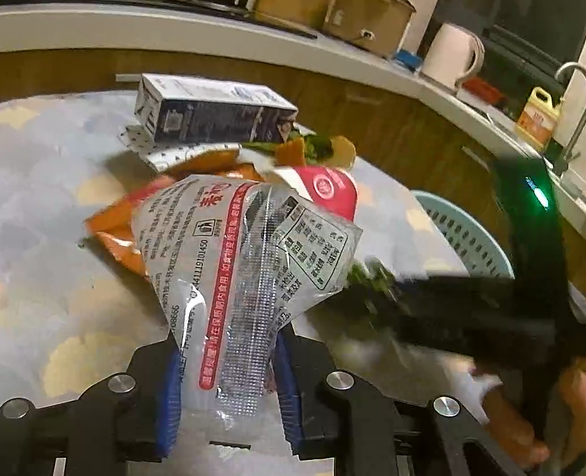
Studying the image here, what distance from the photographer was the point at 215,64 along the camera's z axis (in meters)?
0.499

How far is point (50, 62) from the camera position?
329 millimetres

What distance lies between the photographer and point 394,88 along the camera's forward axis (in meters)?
0.832

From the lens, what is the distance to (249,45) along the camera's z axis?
505 millimetres

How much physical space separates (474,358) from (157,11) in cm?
54.7

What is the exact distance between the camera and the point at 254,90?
1.007ft

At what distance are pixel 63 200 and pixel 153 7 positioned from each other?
1.296ft

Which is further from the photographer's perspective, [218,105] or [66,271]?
[218,105]

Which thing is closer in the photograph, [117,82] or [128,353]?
[128,353]

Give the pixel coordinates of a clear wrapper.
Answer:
(250, 262)

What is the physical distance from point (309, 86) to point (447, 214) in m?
0.385

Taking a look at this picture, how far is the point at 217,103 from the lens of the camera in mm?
251

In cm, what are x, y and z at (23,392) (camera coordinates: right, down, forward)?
(-12.8, 7.9, 12.4)

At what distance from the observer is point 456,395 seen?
243mm

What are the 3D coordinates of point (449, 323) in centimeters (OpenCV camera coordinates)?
(7.4, 3.9, 15.1)

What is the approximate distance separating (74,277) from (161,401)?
152 millimetres

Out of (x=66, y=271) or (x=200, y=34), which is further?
(x=200, y=34)

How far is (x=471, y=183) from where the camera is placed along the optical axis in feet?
2.860
